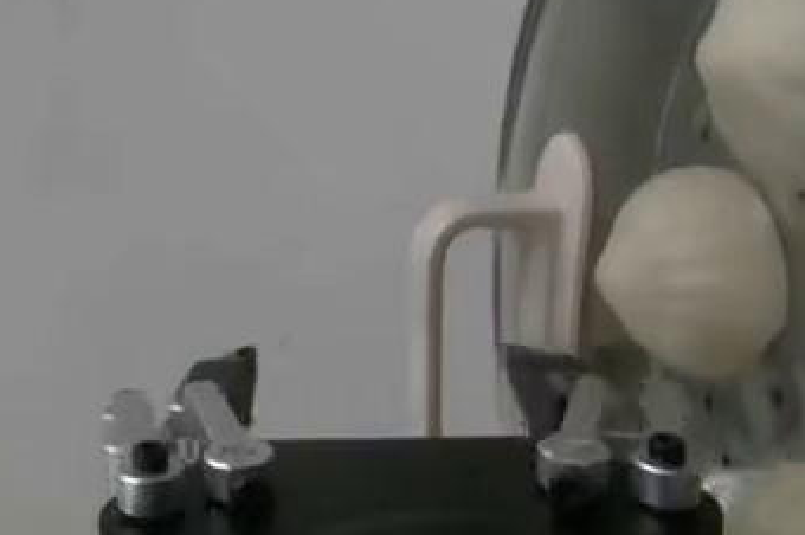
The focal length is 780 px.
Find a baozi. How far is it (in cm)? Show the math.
Pixel: (692, 280)
Opposite edges: (620, 209), (779, 328)
Size in the image = sqrt((779 - 620)^2 + (328 - 209)^2) = 199 px
Actual size: about 6.7 cm
Distance from the camera = focal length * actual size / size in the image = 780 * 6.7 / 199 = 26.3 cm
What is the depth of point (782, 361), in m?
0.27
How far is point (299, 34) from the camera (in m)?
0.50
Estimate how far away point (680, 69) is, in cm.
29.2
